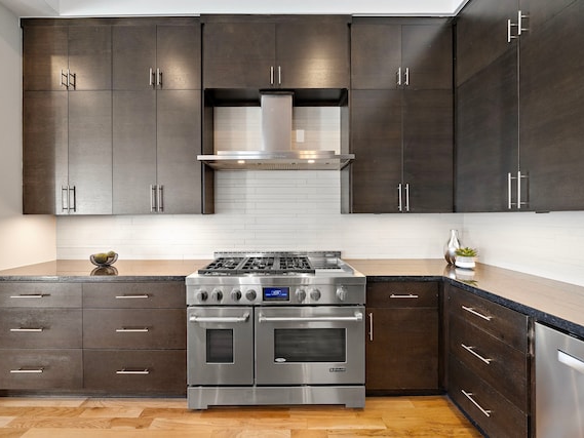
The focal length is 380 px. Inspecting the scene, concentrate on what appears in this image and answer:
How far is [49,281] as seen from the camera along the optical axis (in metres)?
2.56

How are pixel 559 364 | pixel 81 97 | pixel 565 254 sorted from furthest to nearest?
pixel 81 97, pixel 565 254, pixel 559 364

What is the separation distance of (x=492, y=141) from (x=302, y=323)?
169 cm

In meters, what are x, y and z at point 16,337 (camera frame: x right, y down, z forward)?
(-1.87, 0.81, 2.56)

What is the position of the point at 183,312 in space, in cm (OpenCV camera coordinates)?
(-74, 63, 257)

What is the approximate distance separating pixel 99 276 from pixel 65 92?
1491mm

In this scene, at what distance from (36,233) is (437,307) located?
3180 millimetres

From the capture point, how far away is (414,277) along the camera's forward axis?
264cm

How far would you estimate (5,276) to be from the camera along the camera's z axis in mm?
2532

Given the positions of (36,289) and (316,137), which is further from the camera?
(316,137)

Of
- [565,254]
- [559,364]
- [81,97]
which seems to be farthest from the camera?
[81,97]

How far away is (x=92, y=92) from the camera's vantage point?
9.59 ft

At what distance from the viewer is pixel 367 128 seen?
299 cm

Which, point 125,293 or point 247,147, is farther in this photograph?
point 247,147

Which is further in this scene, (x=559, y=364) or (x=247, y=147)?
(x=247, y=147)

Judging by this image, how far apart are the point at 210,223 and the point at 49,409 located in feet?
5.71

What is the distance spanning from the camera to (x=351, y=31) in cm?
296

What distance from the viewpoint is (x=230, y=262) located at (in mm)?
3021

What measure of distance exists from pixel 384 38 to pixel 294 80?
2.52 feet

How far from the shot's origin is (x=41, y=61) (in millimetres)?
2924

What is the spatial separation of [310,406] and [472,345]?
1128 mm

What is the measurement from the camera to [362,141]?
2.99 meters

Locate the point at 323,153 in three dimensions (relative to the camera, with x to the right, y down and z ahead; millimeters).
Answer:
(230, -477, 2776)
